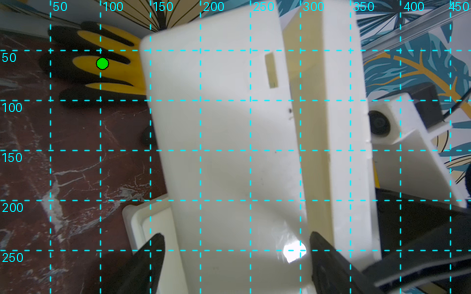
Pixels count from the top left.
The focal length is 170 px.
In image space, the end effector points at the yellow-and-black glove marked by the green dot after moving up.
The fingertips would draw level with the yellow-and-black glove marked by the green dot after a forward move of 0.14 meters.
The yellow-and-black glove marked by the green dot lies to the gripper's left.
